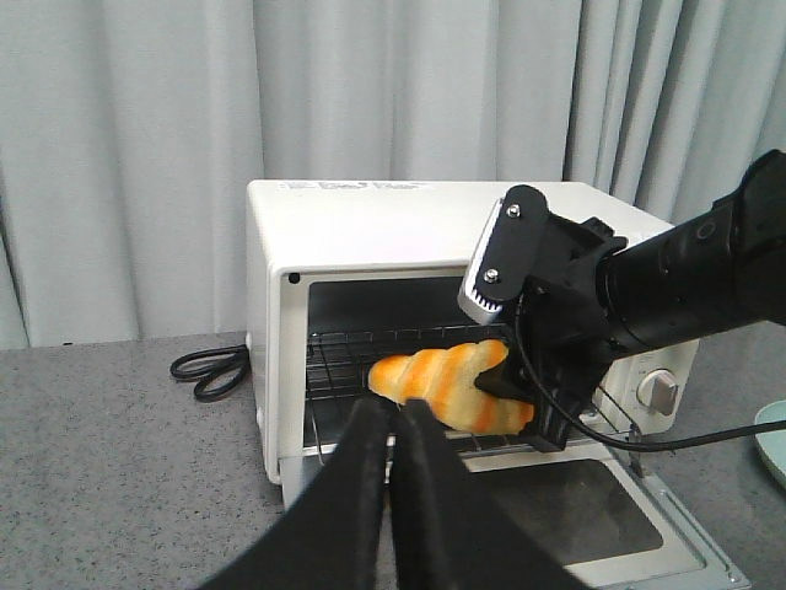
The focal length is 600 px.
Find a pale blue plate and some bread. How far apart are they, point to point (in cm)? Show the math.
Pale blue plate: pixel (768, 449), depth ~ 54.0 cm
Bread: pixel (437, 375), depth ~ 44.2 cm
Gap across the image ~ 31.2 cm
Depth gap = 54.0 - 44.2 = 9.8 cm
Straight-line distance = sqrt(gap across the image**2 + depth gap**2) = sqrt(31.2**2 + 9.8**2) = 32.7 cm
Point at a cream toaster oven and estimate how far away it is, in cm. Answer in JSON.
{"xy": [359, 263], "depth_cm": 38.8}
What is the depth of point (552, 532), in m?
0.429
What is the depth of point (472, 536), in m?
0.066
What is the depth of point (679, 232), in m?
0.285
